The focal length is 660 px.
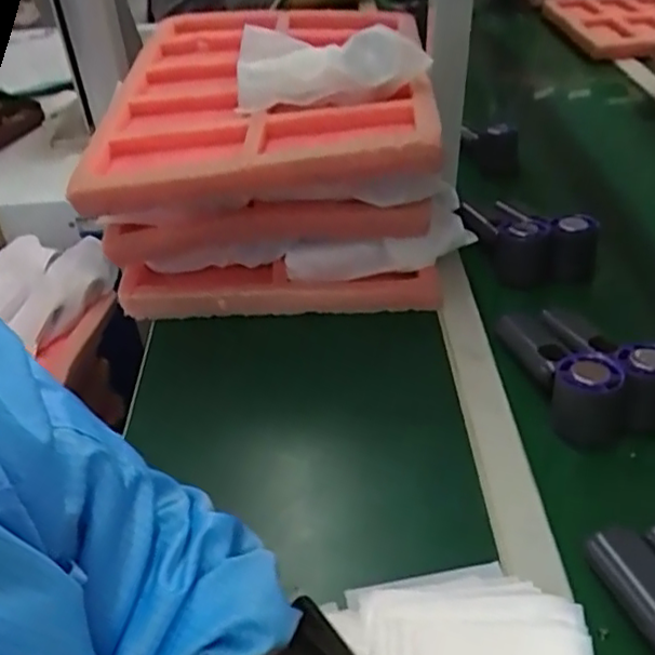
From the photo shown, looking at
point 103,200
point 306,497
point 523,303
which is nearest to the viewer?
point 103,200

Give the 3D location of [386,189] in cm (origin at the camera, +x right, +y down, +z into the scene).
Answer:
(5.2, -12.2, 58.7)

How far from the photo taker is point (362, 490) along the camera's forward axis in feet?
1.948

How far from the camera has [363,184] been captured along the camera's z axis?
1.921 ft

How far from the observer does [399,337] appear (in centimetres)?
66.4

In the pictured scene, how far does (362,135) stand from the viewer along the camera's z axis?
0.592m

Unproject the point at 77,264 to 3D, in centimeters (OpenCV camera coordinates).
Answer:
(-29.8, -7.5, 79.0)

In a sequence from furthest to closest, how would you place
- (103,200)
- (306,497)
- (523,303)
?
(523,303)
(306,497)
(103,200)

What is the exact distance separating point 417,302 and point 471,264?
0.108 meters

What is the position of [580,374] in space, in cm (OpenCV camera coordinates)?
(21.1, 3.9, 55.2)

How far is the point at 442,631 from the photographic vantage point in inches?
16.57

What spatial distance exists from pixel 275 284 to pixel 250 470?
189 mm

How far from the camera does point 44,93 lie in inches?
39.47

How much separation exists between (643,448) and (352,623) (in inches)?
11.36

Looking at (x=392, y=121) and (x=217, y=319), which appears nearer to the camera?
(x=392, y=121)

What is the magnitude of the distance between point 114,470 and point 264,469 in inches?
12.78

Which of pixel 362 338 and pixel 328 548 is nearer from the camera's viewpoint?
pixel 328 548

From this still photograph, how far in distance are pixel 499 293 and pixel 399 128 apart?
0.826ft

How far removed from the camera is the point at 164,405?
2.164 ft

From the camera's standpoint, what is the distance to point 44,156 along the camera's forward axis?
964mm

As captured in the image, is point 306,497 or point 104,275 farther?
point 104,275

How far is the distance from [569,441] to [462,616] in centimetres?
19.4

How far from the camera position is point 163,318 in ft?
2.188
